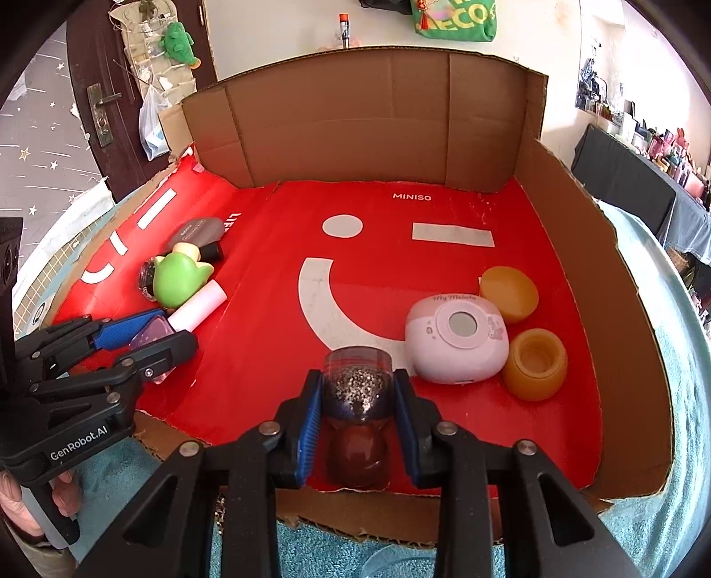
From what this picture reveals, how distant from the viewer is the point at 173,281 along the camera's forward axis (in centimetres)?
14.8

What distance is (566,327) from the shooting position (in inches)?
4.47

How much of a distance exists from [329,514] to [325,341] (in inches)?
3.64

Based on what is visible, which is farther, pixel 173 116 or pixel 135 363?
pixel 173 116

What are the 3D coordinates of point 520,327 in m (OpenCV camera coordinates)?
(0.091, 0.010, 0.131)

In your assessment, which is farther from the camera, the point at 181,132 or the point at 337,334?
the point at 181,132

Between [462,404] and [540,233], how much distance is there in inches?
5.19

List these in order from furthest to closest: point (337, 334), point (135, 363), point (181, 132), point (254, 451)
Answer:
point (181, 132) → point (337, 334) → point (135, 363) → point (254, 451)

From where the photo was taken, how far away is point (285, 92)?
0.18 m

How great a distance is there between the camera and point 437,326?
118 mm

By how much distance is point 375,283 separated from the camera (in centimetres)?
16.9

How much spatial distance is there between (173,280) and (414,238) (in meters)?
0.17

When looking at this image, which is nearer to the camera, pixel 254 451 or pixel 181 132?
pixel 254 451

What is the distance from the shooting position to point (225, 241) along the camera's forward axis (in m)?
0.21

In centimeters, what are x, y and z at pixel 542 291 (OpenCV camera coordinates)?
(11.4, -1.1, 13.9)

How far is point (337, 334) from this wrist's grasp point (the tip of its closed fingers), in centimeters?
3.2

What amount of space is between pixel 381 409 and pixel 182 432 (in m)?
0.10

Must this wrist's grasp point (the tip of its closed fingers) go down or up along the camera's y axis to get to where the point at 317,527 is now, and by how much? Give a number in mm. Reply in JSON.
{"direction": "down", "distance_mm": 28}

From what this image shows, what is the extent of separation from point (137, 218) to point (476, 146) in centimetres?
32.6

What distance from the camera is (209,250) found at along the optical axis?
186 mm

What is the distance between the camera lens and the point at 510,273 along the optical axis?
0.470 ft

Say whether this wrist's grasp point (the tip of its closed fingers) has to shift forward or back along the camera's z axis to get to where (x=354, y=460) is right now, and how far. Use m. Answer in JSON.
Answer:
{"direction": "back", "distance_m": 0.042}

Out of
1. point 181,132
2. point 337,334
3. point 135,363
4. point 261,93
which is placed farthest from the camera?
point 181,132

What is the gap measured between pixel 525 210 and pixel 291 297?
0.624 feet

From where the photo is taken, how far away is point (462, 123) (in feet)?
0.59

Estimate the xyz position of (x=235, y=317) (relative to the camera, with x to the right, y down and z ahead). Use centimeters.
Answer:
(-7.6, 0.5, 16.0)

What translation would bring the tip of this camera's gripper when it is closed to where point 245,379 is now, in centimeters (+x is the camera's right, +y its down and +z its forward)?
(-6.1, 0.1, 0.6)
